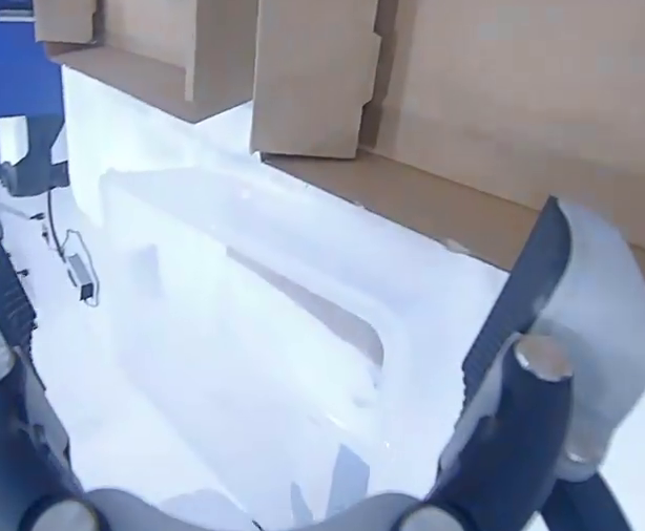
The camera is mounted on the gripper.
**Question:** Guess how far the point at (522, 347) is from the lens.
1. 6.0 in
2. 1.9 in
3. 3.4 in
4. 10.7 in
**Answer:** 3

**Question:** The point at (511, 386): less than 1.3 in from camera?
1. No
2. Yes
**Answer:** 1

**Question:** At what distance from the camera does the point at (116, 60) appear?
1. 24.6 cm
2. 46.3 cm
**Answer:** 2

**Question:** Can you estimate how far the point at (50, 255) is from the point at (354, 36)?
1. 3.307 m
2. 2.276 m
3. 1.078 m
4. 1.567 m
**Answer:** 1

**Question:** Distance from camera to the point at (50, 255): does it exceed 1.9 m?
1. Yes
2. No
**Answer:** 1

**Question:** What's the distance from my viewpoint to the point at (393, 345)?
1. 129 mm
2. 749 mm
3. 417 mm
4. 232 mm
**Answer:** 4

